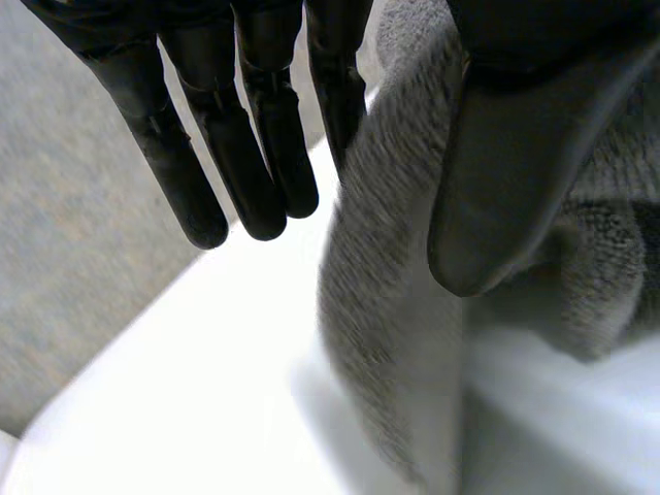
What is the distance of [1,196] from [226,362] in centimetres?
40.2

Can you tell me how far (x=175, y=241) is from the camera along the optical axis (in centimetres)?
60.6

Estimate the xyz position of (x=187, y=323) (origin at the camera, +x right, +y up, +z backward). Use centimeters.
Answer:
(-16.1, -8.1, -45.2)

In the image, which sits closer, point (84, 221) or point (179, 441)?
point (179, 441)

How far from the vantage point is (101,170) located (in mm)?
546

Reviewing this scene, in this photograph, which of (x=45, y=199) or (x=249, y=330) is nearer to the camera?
(x=249, y=330)

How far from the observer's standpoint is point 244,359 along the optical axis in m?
0.318

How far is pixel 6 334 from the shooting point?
53.2 cm

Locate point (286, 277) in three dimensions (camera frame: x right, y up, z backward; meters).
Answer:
(-0.042, -0.025, -0.382)

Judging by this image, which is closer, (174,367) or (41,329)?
(174,367)

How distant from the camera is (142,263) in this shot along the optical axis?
591 mm

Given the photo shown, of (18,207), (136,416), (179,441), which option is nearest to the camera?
(179,441)

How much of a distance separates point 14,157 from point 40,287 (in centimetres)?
17.0

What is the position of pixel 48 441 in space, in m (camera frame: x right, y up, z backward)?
(-0.321, -0.217, -0.456)

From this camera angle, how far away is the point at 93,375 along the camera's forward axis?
0.532 m

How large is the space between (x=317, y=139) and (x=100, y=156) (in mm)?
324

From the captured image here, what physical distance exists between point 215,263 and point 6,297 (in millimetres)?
271

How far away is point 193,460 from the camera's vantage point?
26.1 centimetres

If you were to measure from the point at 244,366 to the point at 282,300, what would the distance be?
0.067 meters

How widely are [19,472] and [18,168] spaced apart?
358 mm

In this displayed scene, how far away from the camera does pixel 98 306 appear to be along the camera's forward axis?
0.575 meters

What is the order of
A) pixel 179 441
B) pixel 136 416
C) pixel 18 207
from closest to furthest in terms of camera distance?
pixel 179 441 < pixel 136 416 < pixel 18 207

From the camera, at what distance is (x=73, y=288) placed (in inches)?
21.92
